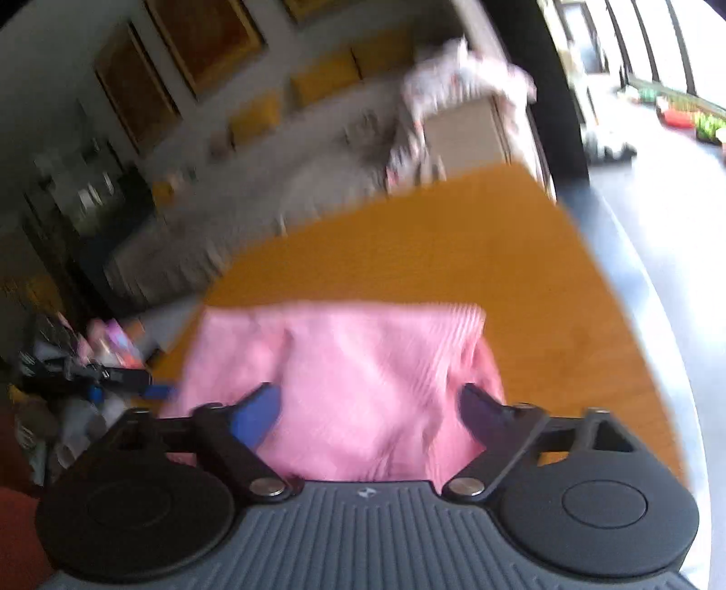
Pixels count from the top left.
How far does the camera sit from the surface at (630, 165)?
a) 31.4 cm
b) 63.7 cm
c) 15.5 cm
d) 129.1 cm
d) 129.1 cm
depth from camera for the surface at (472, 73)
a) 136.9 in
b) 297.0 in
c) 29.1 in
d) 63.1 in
c) 29.1 in
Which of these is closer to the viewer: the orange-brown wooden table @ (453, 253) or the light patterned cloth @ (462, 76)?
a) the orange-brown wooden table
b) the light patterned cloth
a) the orange-brown wooden table
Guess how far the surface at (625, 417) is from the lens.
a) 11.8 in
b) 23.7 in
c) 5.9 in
c) 5.9 in
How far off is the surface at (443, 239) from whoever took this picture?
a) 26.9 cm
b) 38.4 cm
b) 38.4 cm
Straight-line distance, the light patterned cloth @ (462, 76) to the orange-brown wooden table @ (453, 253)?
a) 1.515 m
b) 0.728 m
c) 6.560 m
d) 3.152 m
b) 0.728 m
